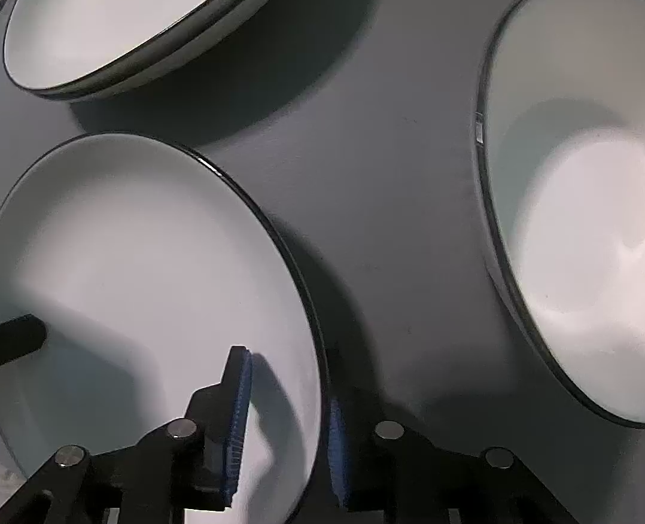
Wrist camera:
Check whether the distance from the camera to point (x=269, y=466) exceeds 66 millimeters.
[1] Yes [2] No
-> 1
How far do you reckon point (x=496, y=295) is from point (x=80, y=148)?
[1] 20 millimeters [2] 77 millimeters [3] 149 millimeters [4] 40 millimeters
-> 3
How far away does point (x=80, y=148) sit from the point where this was shot?
[1] 105 millimeters [2] 227 millimeters [3] 155 millimeters
-> 1
